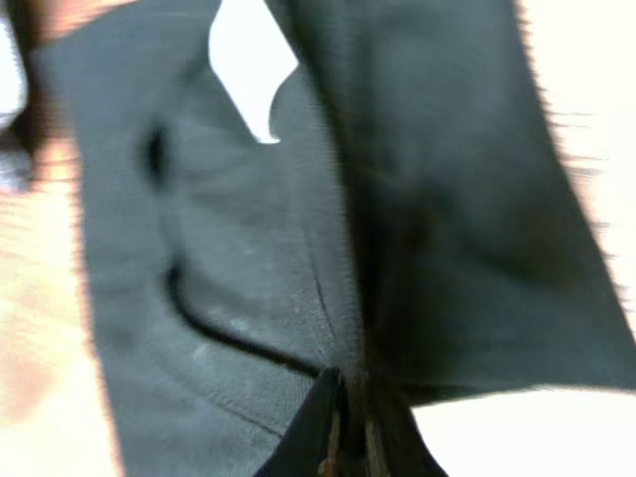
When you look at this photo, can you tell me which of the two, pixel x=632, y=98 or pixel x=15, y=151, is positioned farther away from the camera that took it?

Pixel x=15, y=151.

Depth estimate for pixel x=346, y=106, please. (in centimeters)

17.6 centimetres.

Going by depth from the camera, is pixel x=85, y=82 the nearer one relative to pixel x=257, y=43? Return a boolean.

False

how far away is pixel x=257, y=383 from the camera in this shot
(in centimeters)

21.2 centimetres.

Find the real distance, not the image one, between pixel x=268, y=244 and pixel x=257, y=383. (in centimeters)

6.9 centimetres.

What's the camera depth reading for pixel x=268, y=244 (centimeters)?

20.1 centimetres.

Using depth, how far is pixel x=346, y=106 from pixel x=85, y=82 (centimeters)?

17.6 centimetres.

